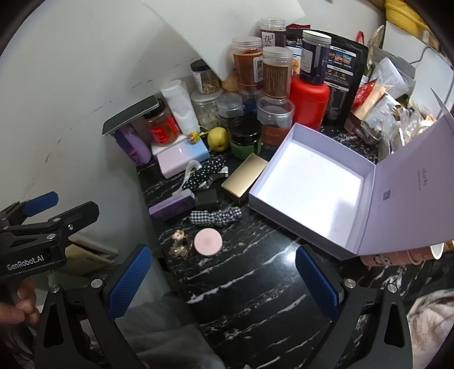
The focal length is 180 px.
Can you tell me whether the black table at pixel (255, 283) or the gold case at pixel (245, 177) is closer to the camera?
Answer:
The closer one is the black table.
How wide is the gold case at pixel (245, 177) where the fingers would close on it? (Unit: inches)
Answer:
About 1.8 in.
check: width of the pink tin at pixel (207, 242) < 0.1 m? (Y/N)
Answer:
Y
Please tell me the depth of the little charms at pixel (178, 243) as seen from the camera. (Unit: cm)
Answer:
30.1 cm, roughly.
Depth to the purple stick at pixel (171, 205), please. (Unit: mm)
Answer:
Somewhere near 314 mm.
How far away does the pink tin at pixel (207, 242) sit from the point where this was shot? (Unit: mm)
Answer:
300 mm.
